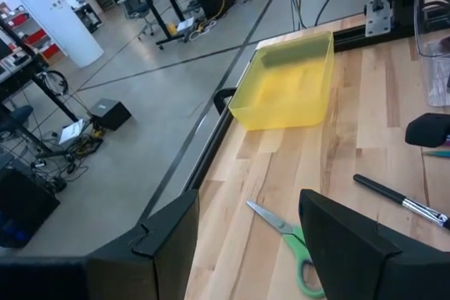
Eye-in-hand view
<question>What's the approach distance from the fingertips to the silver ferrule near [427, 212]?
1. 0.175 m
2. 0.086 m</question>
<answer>1</answer>
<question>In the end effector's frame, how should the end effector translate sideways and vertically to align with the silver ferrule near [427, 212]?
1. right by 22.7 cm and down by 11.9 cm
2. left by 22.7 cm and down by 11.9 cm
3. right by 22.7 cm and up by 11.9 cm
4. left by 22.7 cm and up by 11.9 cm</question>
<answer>1</answer>
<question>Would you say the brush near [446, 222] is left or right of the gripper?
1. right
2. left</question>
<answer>1</answer>
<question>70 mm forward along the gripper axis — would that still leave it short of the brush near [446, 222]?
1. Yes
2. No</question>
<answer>1</answer>
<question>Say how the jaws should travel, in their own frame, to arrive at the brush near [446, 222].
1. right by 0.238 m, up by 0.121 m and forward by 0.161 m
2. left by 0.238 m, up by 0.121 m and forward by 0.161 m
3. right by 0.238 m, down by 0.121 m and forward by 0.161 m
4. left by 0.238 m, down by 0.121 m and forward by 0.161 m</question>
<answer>3</answer>
